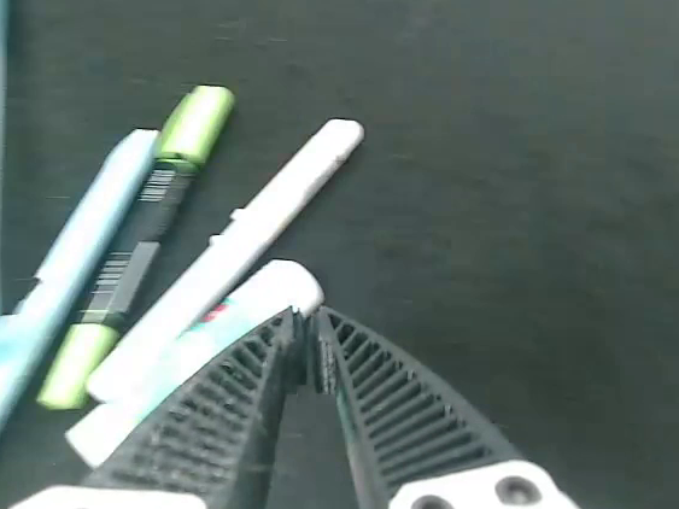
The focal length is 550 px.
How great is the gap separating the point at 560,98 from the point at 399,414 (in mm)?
219

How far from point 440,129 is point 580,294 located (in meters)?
0.09

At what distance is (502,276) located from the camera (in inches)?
8.32

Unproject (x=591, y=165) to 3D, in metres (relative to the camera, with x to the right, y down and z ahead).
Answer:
(0.113, -0.040, 0.243)

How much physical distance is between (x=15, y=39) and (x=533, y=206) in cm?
24.1

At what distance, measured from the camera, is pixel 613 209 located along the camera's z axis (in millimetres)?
233

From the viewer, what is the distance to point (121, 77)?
241 millimetres

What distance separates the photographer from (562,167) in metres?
0.24

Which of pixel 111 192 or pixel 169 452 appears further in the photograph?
pixel 111 192

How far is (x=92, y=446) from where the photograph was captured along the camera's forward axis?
0.531ft

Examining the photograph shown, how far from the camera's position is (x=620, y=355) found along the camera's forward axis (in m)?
0.20

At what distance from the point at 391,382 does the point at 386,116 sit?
168 mm

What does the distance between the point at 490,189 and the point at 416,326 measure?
7.3 cm

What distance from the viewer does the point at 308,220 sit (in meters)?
0.21

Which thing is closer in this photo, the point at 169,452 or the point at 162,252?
the point at 169,452

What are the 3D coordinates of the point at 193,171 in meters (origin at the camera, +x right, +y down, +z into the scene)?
(-0.059, -0.033, 0.220)

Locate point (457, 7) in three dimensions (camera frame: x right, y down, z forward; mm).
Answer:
(62, -130, 285)

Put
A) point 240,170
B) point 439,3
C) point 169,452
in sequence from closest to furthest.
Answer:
1. point 169,452
2. point 240,170
3. point 439,3

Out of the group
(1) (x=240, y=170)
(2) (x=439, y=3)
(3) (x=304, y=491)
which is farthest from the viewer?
(2) (x=439, y=3)

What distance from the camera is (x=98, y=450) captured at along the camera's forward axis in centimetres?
16.1

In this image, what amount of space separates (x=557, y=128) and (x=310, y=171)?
12.0cm

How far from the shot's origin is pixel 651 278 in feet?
0.72

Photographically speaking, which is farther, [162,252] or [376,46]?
[376,46]
